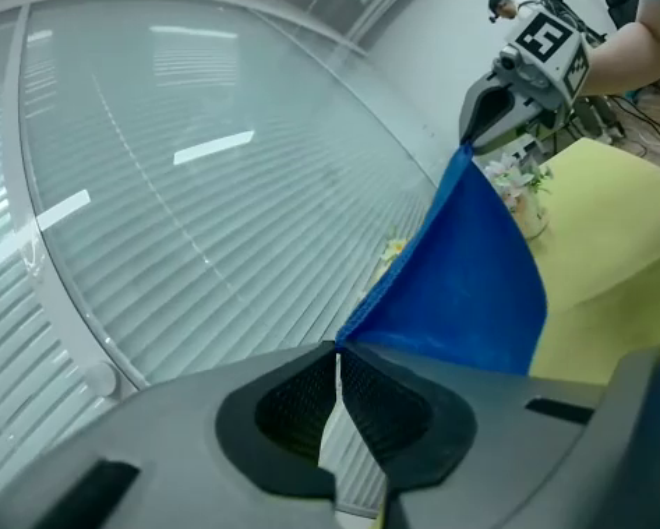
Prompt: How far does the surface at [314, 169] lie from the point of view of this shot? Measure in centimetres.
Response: 41.3 centimetres.

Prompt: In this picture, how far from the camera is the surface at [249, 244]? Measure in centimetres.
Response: 27.4 centimetres.

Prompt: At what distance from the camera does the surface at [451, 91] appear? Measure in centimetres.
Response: 185.1 centimetres.

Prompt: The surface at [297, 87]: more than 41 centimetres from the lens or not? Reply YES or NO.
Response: YES.

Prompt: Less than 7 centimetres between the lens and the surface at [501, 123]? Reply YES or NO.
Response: NO.

